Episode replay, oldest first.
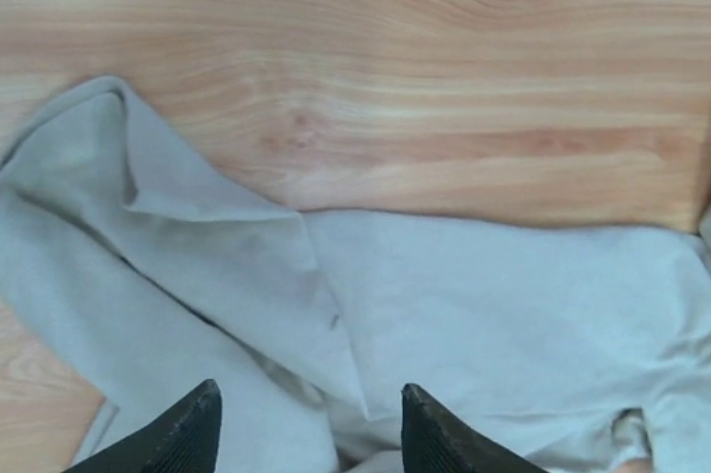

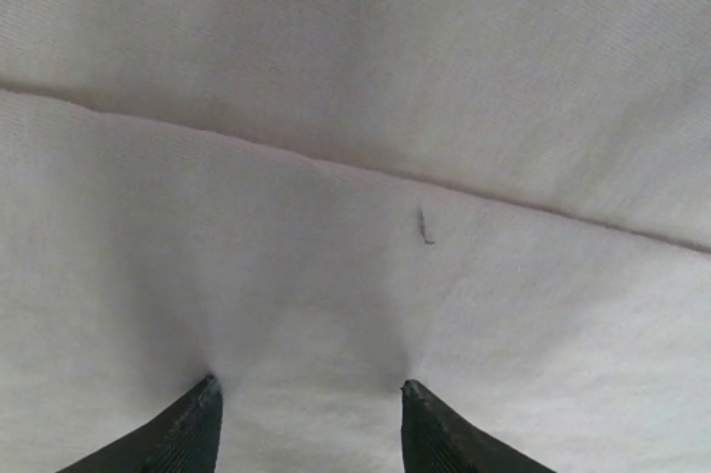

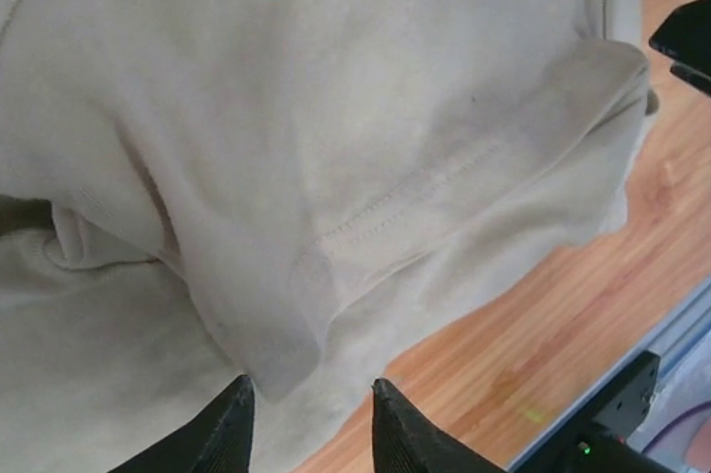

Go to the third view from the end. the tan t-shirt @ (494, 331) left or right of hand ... right
